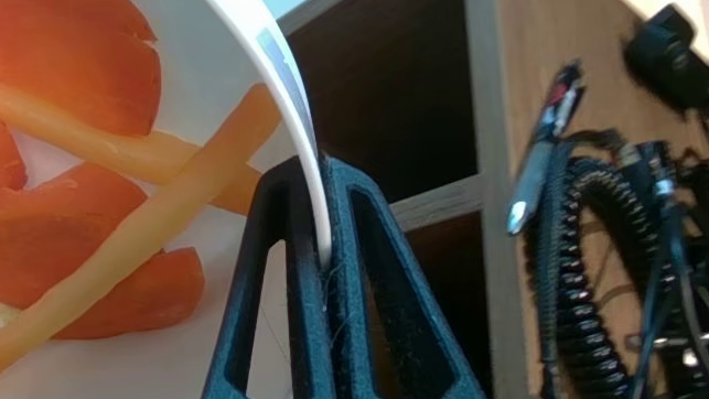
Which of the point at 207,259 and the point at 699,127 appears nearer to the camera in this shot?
the point at 207,259

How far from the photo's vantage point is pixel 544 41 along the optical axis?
1.364 ft

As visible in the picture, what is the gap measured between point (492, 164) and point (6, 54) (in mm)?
269

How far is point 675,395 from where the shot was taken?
1.146 feet

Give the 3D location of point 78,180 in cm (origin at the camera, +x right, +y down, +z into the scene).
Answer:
(-5.6, -0.4, 13.8)

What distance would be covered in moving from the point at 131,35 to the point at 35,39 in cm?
1.9

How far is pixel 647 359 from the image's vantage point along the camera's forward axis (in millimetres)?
326

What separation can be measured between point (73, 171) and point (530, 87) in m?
0.298

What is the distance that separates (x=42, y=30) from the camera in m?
0.131

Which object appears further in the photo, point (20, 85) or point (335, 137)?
point (335, 137)

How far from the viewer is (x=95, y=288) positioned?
13.7cm

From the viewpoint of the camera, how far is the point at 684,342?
1.159ft

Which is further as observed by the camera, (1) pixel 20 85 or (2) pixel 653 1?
(2) pixel 653 1

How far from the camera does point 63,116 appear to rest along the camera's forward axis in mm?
134

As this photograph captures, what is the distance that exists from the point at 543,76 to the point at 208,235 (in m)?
0.293

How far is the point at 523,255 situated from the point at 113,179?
0.235 m

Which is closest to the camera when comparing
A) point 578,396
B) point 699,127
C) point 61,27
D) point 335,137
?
point 61,27

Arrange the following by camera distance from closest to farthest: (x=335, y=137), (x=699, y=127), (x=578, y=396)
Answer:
(x=578, y=396)
(x=699, y=127)
(x=335, y=137)

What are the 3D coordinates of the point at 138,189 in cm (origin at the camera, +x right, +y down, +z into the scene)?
(-4.4, -0.2, 13.9)

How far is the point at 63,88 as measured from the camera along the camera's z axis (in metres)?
0.134

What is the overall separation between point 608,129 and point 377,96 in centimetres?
22.1

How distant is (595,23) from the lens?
46.9 cm

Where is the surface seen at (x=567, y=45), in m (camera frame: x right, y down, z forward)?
(0.123, -0.090, 0.436)
